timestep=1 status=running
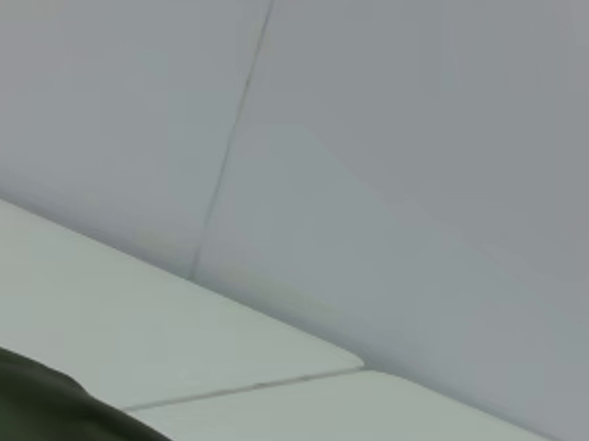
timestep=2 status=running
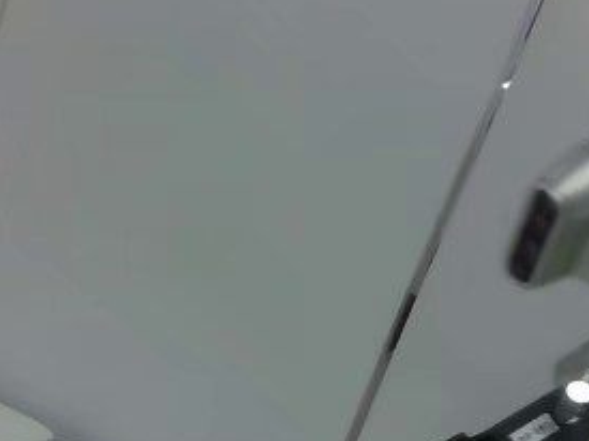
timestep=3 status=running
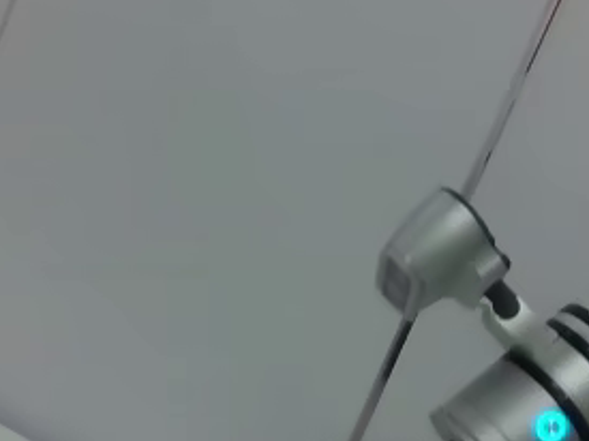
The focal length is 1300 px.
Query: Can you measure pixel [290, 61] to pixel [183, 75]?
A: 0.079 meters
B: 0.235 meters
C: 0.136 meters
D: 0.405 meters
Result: A
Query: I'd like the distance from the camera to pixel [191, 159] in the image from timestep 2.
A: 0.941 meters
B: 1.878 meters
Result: A
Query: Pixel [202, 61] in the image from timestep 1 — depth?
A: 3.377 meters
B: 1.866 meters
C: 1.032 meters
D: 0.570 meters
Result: C
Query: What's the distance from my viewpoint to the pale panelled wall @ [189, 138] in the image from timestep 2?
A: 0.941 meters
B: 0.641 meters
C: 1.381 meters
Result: A
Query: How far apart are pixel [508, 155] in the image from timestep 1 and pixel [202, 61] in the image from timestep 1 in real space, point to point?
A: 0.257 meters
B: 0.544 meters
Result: A
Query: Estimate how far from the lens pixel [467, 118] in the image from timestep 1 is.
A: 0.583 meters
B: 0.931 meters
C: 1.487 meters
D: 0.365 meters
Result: B
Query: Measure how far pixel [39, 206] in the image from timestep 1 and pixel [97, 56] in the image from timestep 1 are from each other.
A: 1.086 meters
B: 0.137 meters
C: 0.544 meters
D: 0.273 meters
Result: B
